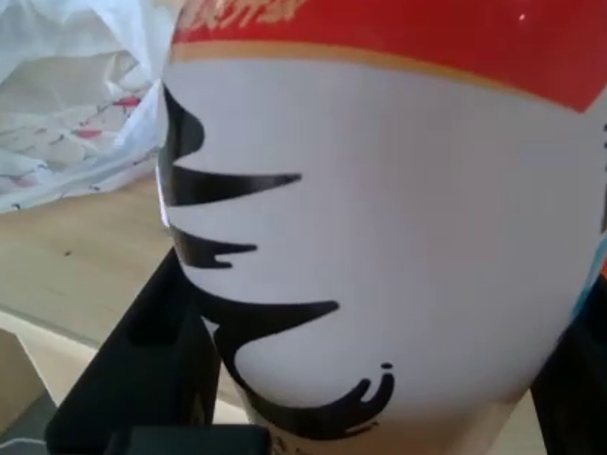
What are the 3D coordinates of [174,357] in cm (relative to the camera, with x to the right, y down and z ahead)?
(-2.0, 2.1, 7.8)

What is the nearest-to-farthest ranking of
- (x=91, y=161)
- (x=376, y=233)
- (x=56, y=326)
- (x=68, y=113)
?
1. (x=376, y=233)
2. (x=56, y=326)
3. (x=91, y=161)
4. (x=68, y=113)

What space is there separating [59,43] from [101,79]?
0.063 meters

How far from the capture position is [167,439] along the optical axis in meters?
0.061

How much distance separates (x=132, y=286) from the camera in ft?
0.972

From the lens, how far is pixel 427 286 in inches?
2.47

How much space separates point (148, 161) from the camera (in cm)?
38.2

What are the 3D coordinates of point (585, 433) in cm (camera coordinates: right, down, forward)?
(4.4, 3.2, 7.2)

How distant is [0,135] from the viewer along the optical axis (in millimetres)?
464

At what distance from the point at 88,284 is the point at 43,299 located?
2.6 cm

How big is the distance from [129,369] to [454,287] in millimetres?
50

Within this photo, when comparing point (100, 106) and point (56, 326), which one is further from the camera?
point (100, 106)

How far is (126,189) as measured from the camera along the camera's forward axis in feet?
1.224

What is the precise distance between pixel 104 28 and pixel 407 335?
57.1cm

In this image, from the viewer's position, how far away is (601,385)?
0.222 feet

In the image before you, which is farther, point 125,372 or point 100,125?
point 100,125

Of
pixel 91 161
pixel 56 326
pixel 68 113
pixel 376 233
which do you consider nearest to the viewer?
pixel 376 233

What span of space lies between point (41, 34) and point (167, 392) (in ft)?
1.898

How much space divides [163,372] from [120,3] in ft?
1.619

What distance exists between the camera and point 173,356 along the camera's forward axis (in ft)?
0.256

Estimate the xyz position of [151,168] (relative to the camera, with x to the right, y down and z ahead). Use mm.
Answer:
(-120, -47, 385)

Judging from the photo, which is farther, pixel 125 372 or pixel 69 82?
pixel 69 82

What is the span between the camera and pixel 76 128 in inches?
18.11
